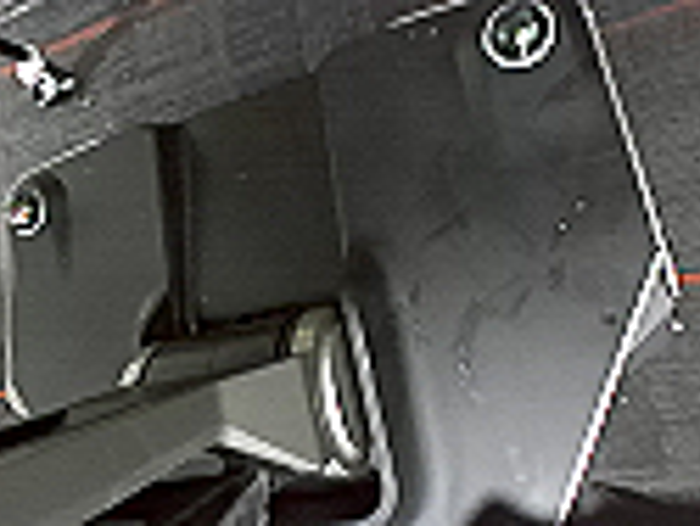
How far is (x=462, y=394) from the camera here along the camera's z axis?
384mm

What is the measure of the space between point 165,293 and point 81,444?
31.1 cm

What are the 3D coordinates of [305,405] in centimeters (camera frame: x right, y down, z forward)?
(-2.8, 9.0, 30.7)

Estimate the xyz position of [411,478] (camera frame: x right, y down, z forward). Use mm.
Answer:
(49, 171, 387)

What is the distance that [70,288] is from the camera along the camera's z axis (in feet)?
1.705

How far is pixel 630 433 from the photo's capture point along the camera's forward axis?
1.780 ft

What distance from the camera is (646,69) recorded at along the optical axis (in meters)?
0.524

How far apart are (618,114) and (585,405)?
0.718 feet

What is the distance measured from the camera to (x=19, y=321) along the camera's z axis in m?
0.539

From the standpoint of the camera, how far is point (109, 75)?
84.2cm

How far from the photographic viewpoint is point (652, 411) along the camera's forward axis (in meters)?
0.536

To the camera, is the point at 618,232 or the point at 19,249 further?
the point at 19,249

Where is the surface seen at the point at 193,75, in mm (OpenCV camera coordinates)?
(-252, -302, 782)

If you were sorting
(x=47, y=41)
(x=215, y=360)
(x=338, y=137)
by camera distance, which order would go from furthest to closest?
1. (x=47, y=41)
2. (x=338, y=137)
3. (x=215, y=360)

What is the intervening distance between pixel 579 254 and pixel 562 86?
13.4 cm

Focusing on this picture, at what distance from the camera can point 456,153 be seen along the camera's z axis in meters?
0.409

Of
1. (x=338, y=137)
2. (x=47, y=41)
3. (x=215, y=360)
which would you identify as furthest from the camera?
(x=47, y=41)

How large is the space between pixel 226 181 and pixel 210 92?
12.96 inches

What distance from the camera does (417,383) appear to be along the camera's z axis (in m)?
0.395

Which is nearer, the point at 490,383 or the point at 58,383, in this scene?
the point at 490,383

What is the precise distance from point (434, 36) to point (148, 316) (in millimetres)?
376

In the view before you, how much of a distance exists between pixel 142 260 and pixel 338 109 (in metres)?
0.249

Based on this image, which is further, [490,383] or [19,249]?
[19,249]
